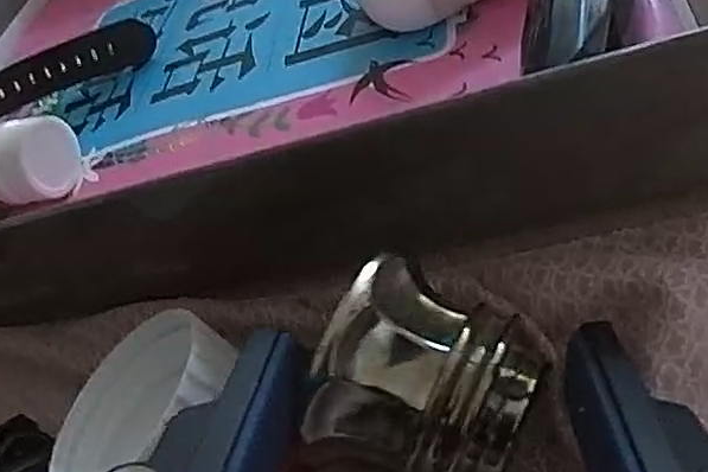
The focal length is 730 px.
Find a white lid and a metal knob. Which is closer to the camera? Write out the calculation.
White lid: at (123, 414), depth ≈ 13.2 cm
Metal knob: at (420, 388), depth ≈ 10.8 cm
Depths: 10.8 < 13.2
Answer: metal knob
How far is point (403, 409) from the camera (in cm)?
10.8
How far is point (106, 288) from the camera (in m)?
0.16
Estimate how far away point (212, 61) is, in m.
0.23
